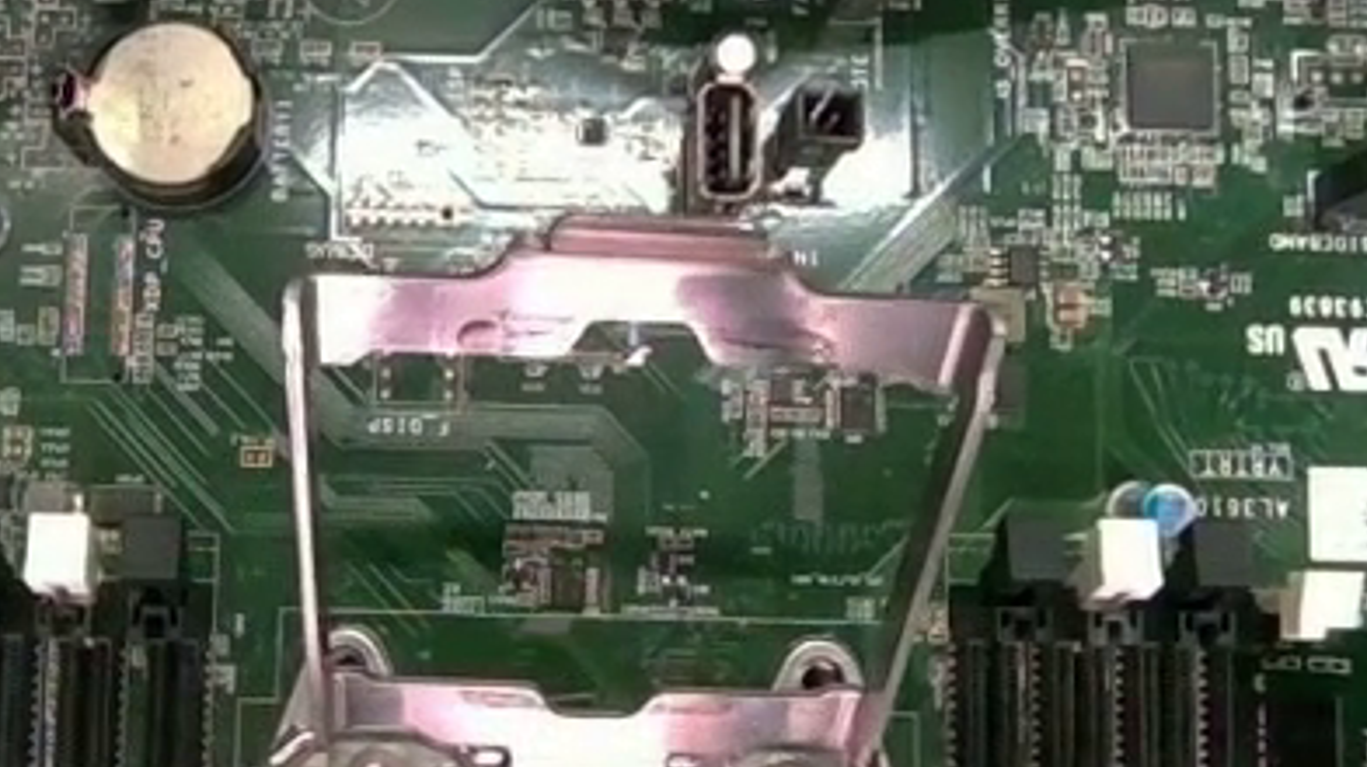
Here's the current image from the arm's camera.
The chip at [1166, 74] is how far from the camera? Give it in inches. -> Roughly 6.7 inches
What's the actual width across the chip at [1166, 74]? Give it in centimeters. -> Roughly 1.1 centimeters
